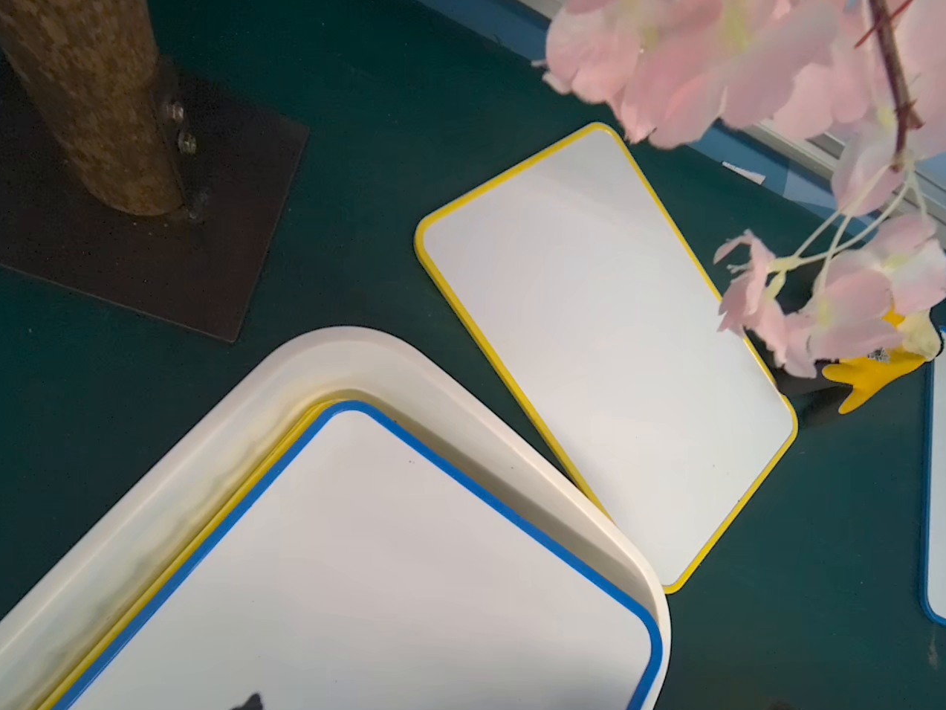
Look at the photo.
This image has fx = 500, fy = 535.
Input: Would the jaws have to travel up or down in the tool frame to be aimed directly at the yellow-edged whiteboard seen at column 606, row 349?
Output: down
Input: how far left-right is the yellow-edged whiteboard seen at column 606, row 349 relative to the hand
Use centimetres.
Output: right by 7.2 centimetres
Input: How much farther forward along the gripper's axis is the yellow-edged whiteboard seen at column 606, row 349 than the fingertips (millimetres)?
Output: 287 millimetres
